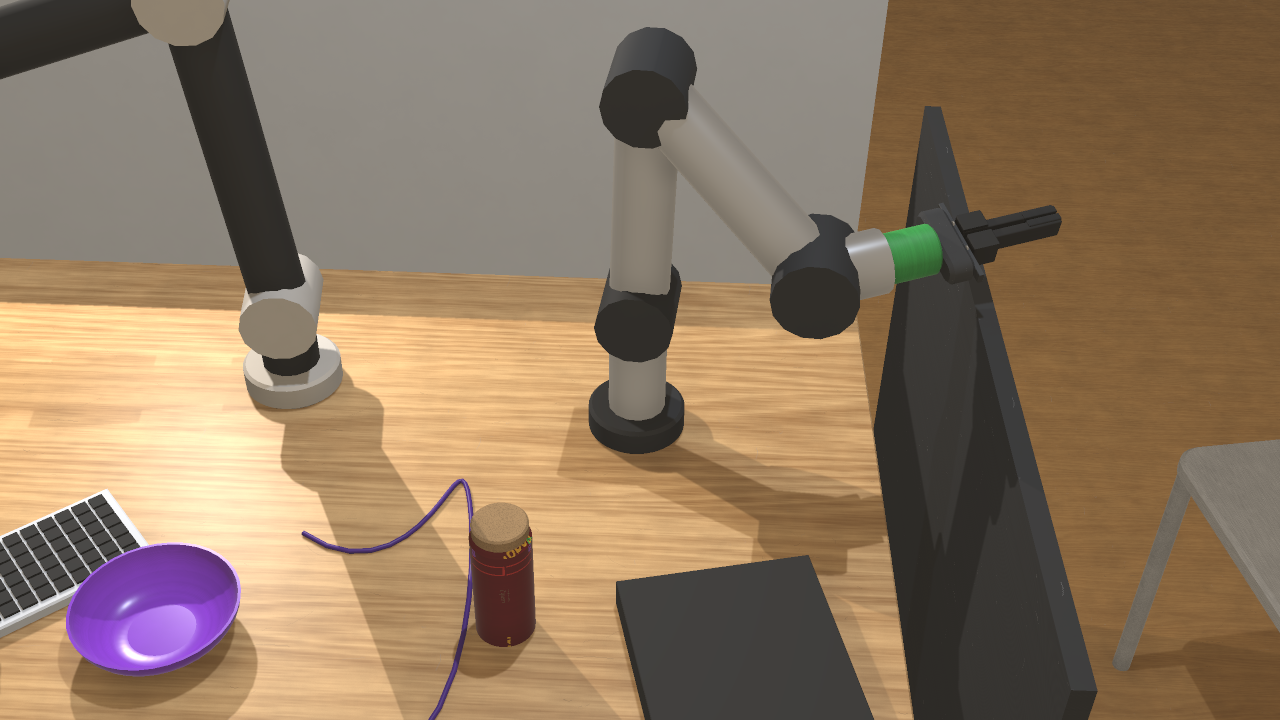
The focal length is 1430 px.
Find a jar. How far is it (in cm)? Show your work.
Position in the image: (502, 574)
Edge pixels: (472, 576), (533, 573)
Span in the image = √((533 - 472)² + (576 - 573)²) = 61 px
Actual span ≈ 5.9 cm
Distance = focal length · actual span / span in the image = 1430 · 5.9 / 61 = 138.3 cm
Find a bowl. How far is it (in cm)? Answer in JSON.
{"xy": [154, 609], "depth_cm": 147.5}
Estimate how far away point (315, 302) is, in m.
1.68
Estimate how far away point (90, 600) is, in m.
1.45
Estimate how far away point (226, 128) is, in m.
1.51
